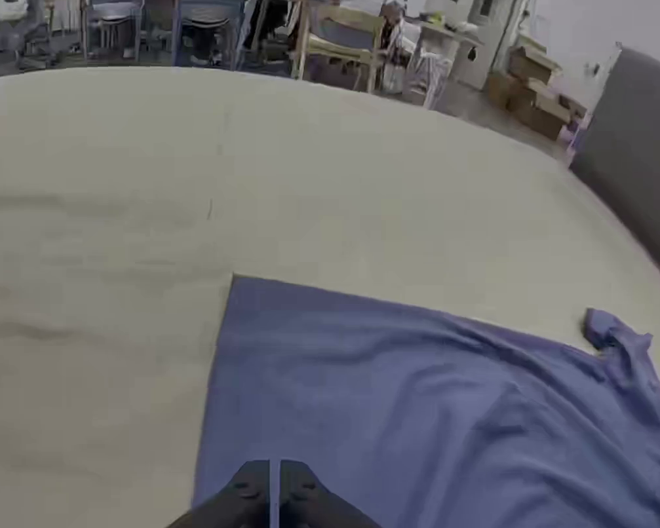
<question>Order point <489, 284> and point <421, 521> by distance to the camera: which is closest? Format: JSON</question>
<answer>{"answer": "point <421, 521>"}</answer>
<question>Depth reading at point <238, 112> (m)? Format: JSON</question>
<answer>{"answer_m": 0.701}</answer>
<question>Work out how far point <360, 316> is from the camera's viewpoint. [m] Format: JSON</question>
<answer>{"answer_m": 0.353}</answer>
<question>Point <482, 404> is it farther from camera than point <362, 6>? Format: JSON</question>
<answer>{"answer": false}</answer>
